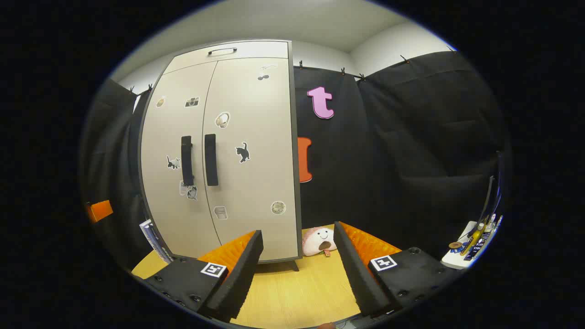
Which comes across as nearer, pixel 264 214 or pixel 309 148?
pixel 264 214

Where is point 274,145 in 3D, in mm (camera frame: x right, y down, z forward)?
(-53, -73, 411)

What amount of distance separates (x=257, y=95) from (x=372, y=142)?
1005 millimetres

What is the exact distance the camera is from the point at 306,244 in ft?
2.148

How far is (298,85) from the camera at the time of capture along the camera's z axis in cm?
93.3

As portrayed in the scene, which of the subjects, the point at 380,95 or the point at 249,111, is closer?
the point at 249,111

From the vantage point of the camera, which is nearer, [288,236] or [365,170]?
[288,236]

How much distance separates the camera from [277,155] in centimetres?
41.5

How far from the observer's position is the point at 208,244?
1.234 ft

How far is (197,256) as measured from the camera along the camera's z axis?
367 mm

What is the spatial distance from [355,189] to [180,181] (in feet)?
3.722

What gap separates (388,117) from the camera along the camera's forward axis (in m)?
0.866

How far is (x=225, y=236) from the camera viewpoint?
390 millimetres

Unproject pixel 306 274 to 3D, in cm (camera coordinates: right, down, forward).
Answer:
(6.1, 56.9, 51.1)

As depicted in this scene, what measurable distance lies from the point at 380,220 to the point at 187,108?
141.9 centimetres

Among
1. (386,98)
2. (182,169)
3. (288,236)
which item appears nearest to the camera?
(182,169)

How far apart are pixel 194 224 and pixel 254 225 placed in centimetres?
20.5

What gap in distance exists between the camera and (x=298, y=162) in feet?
1.403

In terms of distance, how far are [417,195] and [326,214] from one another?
697 millimetres

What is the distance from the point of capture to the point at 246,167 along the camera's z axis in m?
0.395

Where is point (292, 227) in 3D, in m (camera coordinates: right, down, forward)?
(-0.004, 0.224, 0.447)

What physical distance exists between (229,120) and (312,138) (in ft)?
2.226

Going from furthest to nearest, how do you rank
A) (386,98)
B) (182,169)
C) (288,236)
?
(386,98) → (288,236) → (182,169)
